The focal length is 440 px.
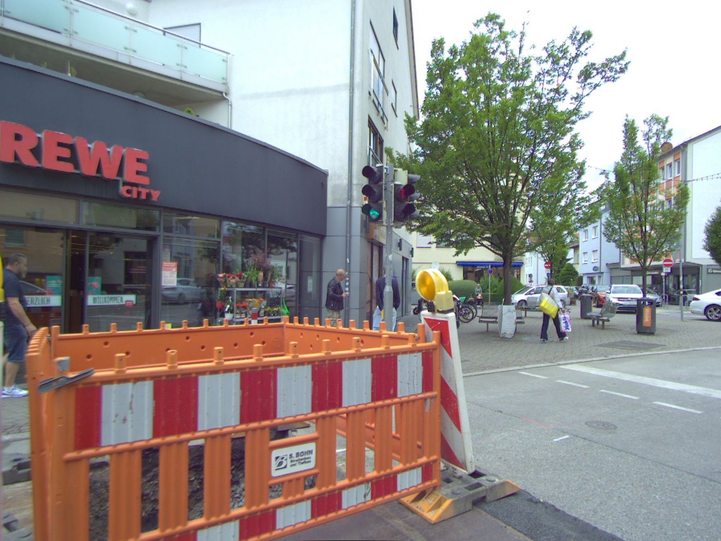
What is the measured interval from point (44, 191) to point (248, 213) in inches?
147

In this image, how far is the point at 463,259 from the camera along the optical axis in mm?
37579

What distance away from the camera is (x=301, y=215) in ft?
36.9

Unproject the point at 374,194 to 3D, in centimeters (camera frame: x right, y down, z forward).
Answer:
(22, -119, 720)

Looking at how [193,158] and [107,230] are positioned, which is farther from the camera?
[193,158]

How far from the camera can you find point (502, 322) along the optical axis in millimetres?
12117

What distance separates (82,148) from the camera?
6785 mm

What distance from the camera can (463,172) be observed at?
10838 millimetres

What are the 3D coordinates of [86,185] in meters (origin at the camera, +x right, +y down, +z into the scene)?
(-4.36, -1.29, 6.97)

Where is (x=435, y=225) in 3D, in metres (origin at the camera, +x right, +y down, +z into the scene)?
(1.71, -0.98, 10.19)

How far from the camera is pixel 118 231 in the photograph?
751 cm

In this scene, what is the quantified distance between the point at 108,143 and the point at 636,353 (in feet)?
34.1

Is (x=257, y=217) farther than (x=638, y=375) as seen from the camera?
Yes

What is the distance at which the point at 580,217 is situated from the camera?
12.5 meters

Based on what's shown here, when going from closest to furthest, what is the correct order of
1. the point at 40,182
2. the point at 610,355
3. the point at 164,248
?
the point at 40,182
the point at 164,248
the point at 610,355

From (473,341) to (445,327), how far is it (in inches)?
316

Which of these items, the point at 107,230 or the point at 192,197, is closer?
the point at 107,230

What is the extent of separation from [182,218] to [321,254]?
380 centimetres

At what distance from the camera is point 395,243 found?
63.3 feet

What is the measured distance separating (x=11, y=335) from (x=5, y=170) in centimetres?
229

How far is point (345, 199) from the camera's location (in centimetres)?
1226

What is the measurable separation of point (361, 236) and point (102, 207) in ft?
22.3

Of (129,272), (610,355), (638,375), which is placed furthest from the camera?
(129,272)
